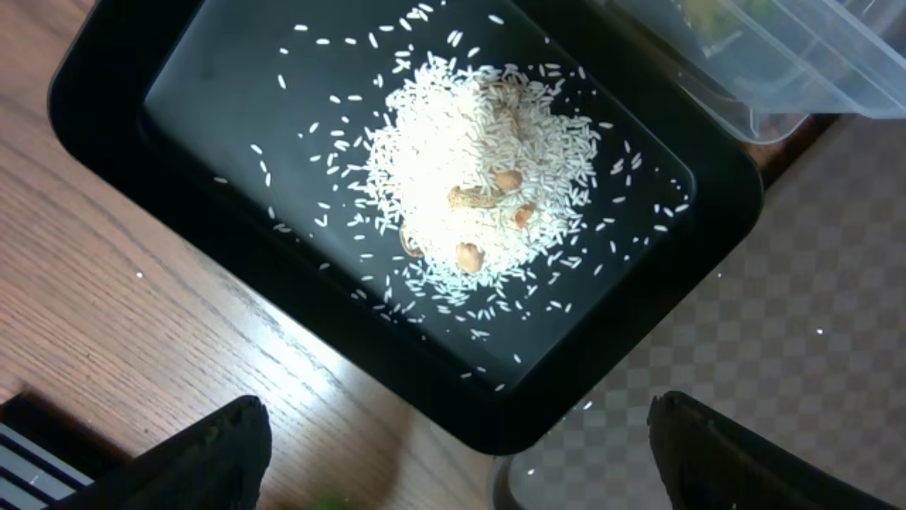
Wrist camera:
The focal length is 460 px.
Is the black tray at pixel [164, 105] on the gripper's right or left side? Return JSON.
=> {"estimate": "left"}
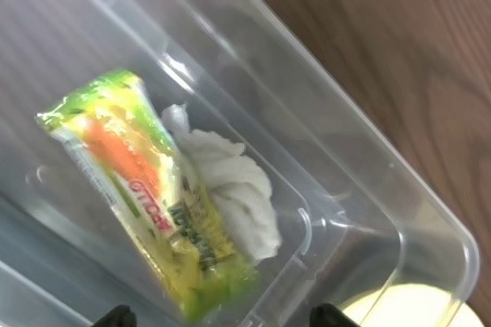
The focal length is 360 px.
Is the green-and-yellow wrapper on the gripper's right or left side? Return JSON.
=> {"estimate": "left"}
